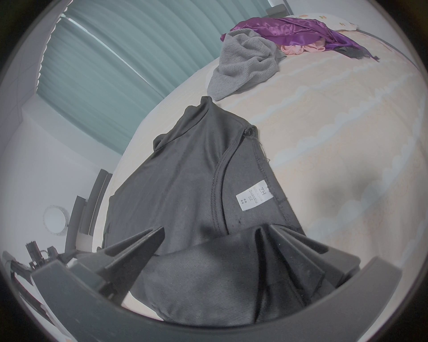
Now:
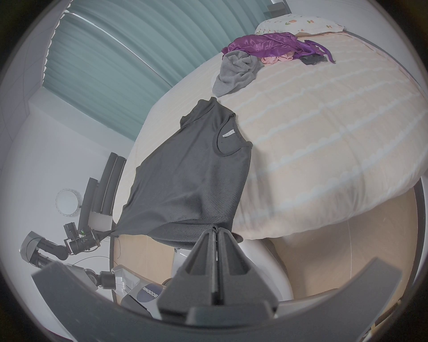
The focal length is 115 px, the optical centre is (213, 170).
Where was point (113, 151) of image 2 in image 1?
[103, 168]
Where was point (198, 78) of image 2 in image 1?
[190, 84]
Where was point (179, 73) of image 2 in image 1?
[172, 83]
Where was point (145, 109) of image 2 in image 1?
[136, 123]
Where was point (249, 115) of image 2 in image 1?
[298, 134]
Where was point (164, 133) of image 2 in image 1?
[140, 157]
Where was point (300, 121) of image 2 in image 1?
out of view
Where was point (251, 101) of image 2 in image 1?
[291, 104]
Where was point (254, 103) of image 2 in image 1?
[300, 108]
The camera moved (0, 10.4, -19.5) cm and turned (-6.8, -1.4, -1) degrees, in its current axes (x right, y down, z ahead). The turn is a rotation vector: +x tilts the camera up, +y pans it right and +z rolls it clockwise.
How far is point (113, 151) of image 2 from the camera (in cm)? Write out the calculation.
Same point in image 1: (103, 168)
Lens distortion: too large to triangulate
Estimated depth ~ 189.7 cm
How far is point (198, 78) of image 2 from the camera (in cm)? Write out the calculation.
Same point in image 1: (190, 84)
Lens distortion: too large to triangulate
Estimated depth ~ 71.2 cm
